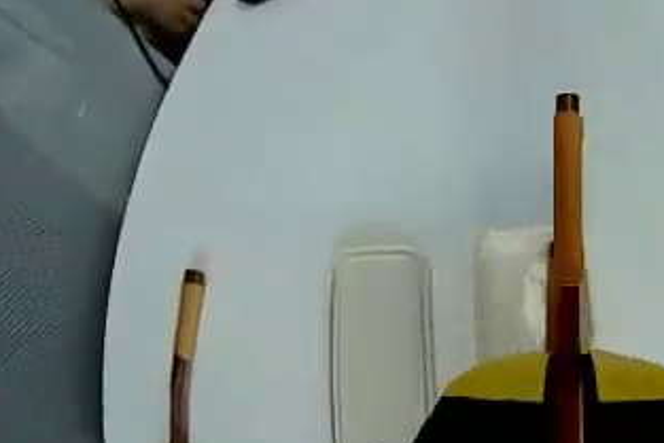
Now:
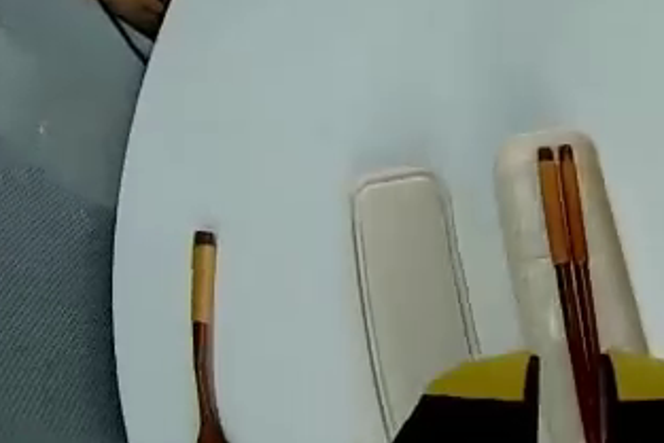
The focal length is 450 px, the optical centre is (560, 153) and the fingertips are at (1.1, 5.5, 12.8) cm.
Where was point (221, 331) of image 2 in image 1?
[199, 370]
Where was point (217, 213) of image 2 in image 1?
[209, 251]
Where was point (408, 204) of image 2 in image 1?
[386, 280]
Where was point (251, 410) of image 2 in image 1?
out of view
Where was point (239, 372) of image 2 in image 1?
[211, 411]
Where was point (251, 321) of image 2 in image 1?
[229, 365]
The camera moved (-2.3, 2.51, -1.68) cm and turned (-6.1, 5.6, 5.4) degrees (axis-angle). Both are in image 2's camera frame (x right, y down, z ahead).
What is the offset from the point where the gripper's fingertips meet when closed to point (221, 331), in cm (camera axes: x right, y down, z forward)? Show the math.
Match in image 1: (199, 370)
Lens distortion: too large to triangulate
Depth ~ 18.3 cm
Right of the camera ~ -18.9 cm
Down from the camera ~ 10.0 cm
Offset = (right, down, depth) - fingertips = (-18.9, 10.0, 18.3) - (1.1, 5.5, 12.8) = (-20.0, 4.5, 5.5) cm
Would the fingertips close on that exact spot? no
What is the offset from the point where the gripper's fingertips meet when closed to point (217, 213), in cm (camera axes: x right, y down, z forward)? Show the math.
Match in image 1: (209, 251)
Lens distortion: too large to triangulate
Depth ~ 21.3 cm
Right of the camera ~ -20.8 cm
Down from the camera ~ 3.6 cm
Offset = (right, down, depth) - fingertips = (-20.8, 3.6, 21.3) - (1.1, 5.5, 12.8) = (-21.9, -1.9, 8.5) cm
Would the fingertips close on that exact spot? no
